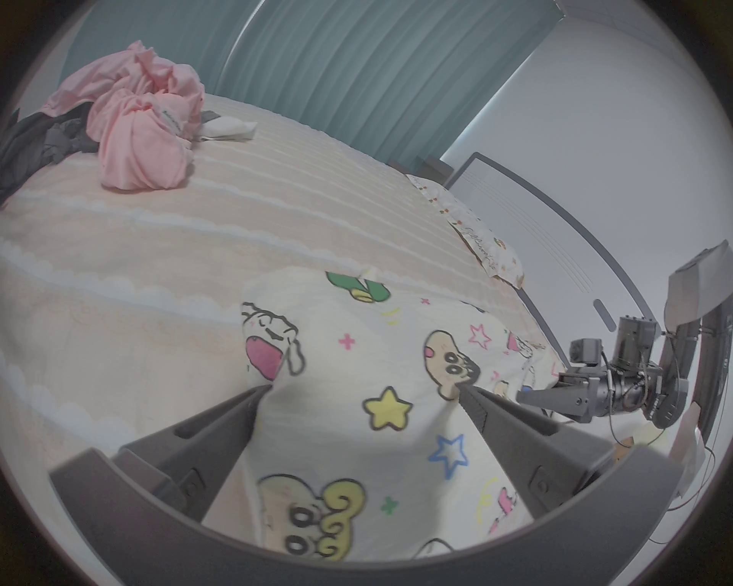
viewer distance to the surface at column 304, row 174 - 12.2 in
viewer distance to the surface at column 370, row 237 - 10.8 in
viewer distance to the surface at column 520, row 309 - 23.8 in
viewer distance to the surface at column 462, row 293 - 13.3 in
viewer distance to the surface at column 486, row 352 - 5.0 in
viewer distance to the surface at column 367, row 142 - 47.7 in
